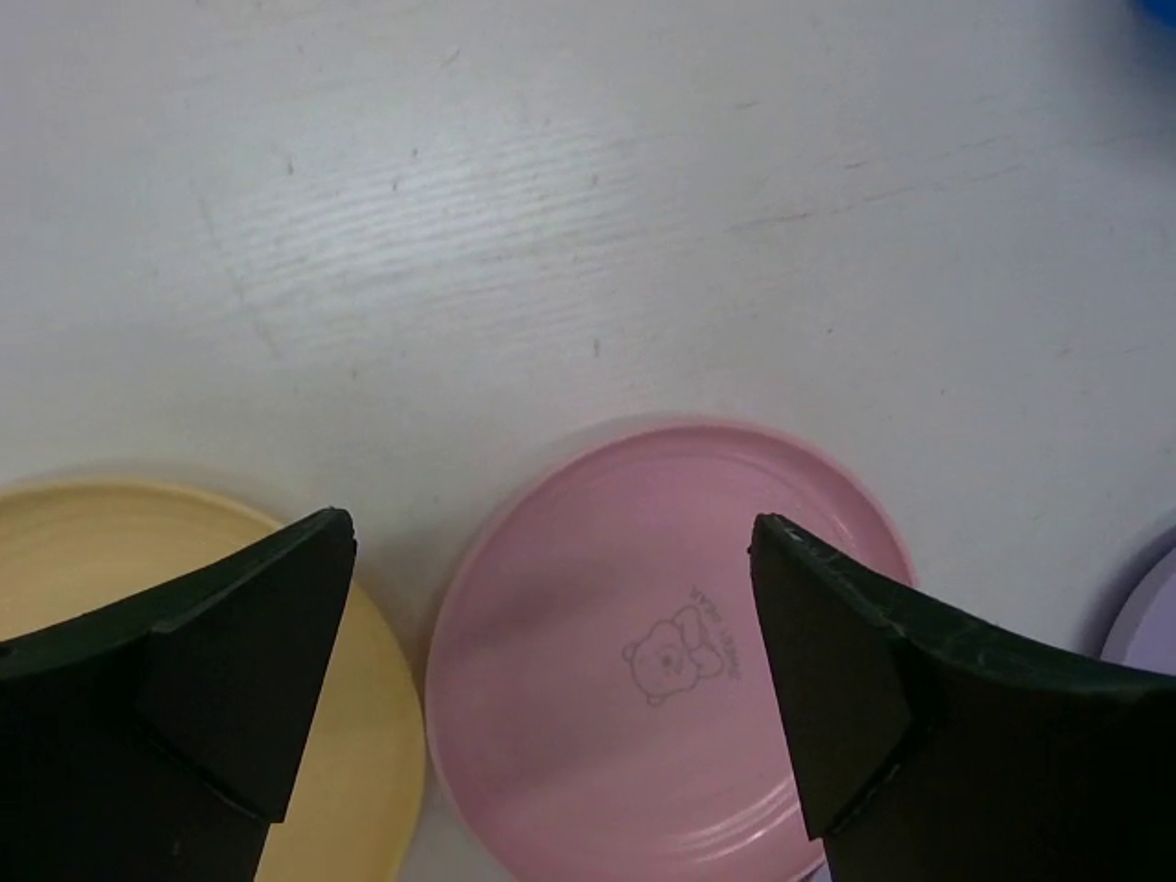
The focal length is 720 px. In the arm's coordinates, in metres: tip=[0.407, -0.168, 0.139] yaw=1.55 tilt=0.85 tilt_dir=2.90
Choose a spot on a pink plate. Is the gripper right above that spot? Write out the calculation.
Pink plate: at (662, 644)
Going straight down, the gripper lands at: (482, 471)
Error right in the picture: about 0.070 m
Error up in the picture: about -0.071 m
Picture right, in the arm's axes = (cos(yaw), sin(yaw)) = (cos(1.55), sin(1.55)) = (0.021, 1.000)
Picture up, in the arm's axes = (-sin(yaw), cos(yaw)) = (-1.000, 0.021)
Move = error right * picture right + error up * picture up = 0.070 * (0.021, 1.000) + (-0.071) * (-1.000, 0.021) = (0.072, 0.069) m
New position = tip + move = (0.407, -0.168) + (0.072, 0.069) = (0.479, -0.099) m
Length of the move = sqrt(0.072^2 + 0.069^2) = 0.100 m
Lined up (within 0.02 m)? 0.100 >= 0.02, so no
